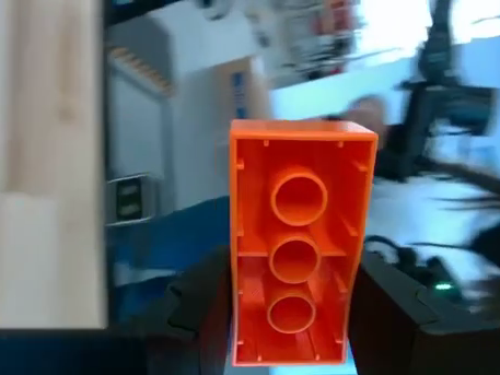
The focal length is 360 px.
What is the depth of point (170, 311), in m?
0.065
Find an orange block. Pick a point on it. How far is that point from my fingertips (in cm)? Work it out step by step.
Where the fingertips would meet: at (286, 262), depth: about 11.0 cm
Orange block: at (301, 162), depth: about 8.7 cm
Ahead = object depth - fingertip depth = 8.7 - 11.0 = -2.3 cm
Right of the fingertips: about 0.2 cm
Down from the fingertips: about -2.8 cm
Straight-line distance = sqrt(ahead^2 + right^2 + down^2) = sqrt((-2.3)^2 + 0.2^2 + (-2.8)^2) = 3.6 cm
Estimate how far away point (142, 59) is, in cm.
197.6
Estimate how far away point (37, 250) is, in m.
0.265
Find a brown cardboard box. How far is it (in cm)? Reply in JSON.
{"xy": [243, 83], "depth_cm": 313.8}
